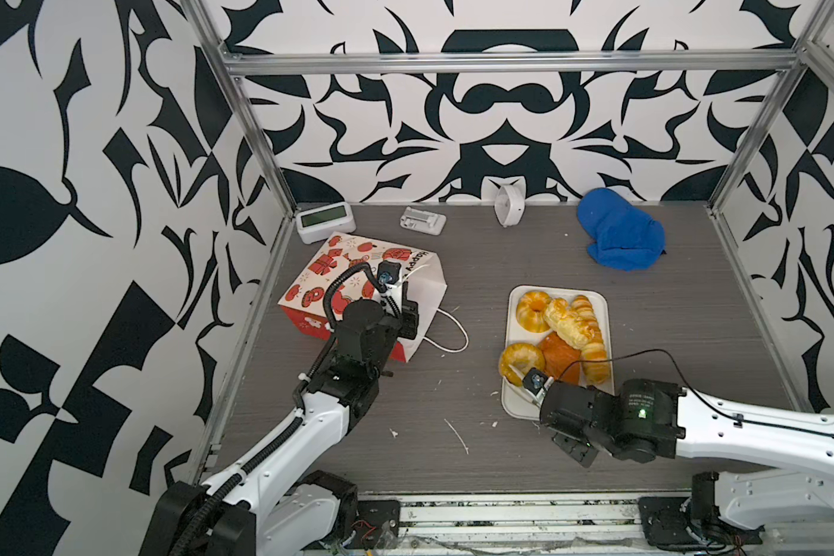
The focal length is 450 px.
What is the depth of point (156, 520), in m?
0.41
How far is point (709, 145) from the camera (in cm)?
113.5
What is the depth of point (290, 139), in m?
1.13
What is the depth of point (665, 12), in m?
0.89
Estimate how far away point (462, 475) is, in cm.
80.4
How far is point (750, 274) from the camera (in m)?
1.13
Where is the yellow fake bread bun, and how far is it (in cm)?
(533, 308), 97.9 cm
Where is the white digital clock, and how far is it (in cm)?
(317, 224), 112.2 cm
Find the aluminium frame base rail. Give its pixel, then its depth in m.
(467, 543), 0.741 m
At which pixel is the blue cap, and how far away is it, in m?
(626, 237), 1.141 m
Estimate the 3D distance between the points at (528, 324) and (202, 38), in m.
0.88
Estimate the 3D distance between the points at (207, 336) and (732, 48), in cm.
123.9
